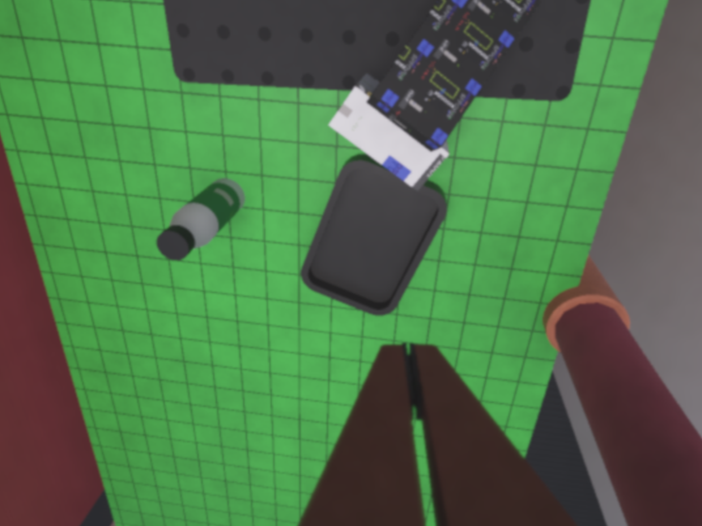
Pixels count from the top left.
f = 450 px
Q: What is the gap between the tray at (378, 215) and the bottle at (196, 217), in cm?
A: 9
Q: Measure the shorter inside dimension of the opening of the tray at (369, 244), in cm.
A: 10
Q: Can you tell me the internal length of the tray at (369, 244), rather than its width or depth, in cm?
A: 16
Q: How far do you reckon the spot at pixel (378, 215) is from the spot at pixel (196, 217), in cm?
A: 19
